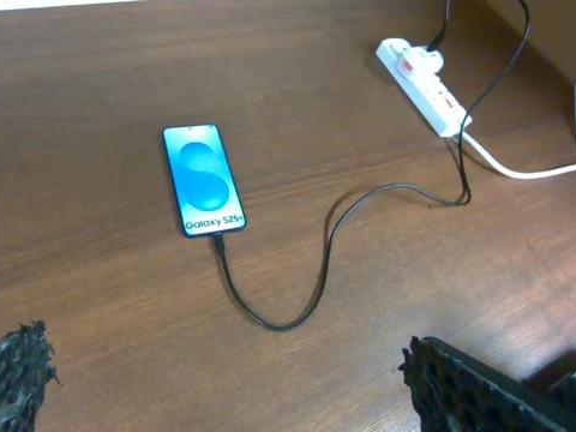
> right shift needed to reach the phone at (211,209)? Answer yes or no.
No.
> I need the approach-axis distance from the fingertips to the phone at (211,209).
Roughly 13.8 inches.
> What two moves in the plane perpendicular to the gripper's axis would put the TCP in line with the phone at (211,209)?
Left by 1.1 inches and down by 4.9 inches.
